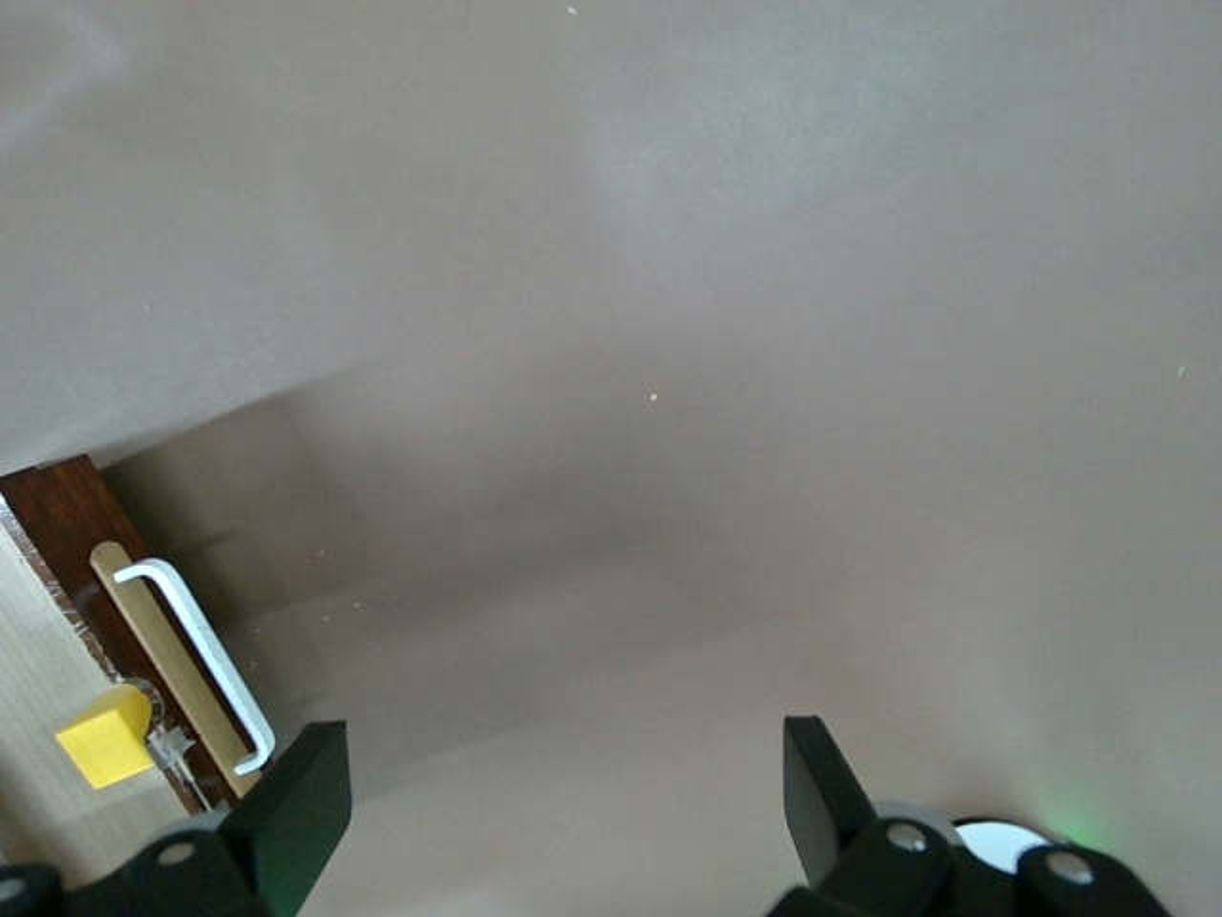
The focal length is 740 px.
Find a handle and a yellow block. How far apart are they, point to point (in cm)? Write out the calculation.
Handle: at (149, 568), depth ≈ 47.9 cm
Yellow block: at (104, 740), depth ≈ 49.2 cm
Difference in the image plane ≈ 12.4 cm
Depth difference = 49.2 - 47.9 = 1.3 cm
Total distance = √(difference in the image plane² + depth difference²) = √(12.4² + 1.3²) = 12.5 cm
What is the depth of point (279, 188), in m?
0.543
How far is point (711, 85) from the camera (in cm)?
50.4
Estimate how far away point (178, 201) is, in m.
0.551
